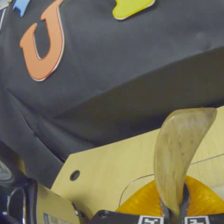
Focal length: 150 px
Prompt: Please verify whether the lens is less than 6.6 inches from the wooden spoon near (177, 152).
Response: Yep

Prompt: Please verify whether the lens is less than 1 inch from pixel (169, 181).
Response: Nope

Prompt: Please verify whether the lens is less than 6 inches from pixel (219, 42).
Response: Nope

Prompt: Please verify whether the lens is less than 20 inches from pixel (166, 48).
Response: Yep

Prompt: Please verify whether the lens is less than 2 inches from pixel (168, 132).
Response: Nope

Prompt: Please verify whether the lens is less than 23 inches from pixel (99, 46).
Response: Yep

